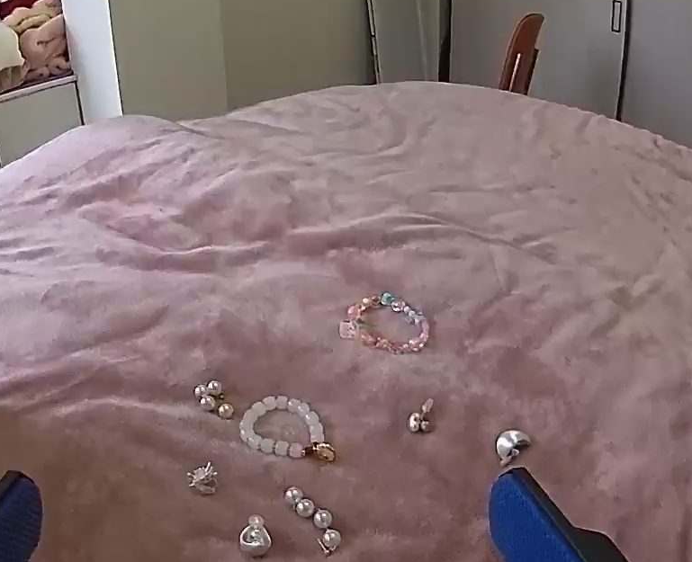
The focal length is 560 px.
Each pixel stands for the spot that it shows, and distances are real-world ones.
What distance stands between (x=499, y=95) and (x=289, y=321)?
112.3 centimetres

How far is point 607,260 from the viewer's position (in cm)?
60.6

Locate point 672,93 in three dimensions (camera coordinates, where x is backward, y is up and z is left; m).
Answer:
(-1.954, 0.802, -1.407)

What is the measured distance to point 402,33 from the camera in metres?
2.371

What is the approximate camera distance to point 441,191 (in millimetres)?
729

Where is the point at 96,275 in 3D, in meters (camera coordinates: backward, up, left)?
(-0.551, 0.008, 0.265)

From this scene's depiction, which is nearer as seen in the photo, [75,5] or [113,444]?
[113,444]

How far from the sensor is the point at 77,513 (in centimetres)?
30.8

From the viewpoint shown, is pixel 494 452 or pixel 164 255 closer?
pixel 494 452

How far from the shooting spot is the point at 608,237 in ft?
2.258

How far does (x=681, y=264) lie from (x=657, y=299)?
17.3 centimetres

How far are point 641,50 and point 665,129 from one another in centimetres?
34.8

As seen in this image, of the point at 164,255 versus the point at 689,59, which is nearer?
the point at 164,255

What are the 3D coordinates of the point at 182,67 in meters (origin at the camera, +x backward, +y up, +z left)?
(-1.564, 0.666, 0.482)

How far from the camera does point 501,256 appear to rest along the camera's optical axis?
540 millimetres

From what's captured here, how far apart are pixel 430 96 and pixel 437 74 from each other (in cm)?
145.3

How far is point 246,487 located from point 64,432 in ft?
0.488

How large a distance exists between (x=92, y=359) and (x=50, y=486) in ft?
0.454

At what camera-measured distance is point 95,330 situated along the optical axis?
471 millimetres

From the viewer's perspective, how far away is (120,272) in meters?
0.557

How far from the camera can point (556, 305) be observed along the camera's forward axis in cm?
47.6

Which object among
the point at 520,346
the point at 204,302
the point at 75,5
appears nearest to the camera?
the point at 520,346

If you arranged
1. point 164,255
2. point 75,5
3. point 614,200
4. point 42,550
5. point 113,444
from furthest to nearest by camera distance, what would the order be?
point 75,5 → point 614,200 → point 164,255 → point 113,444 → point 42,550
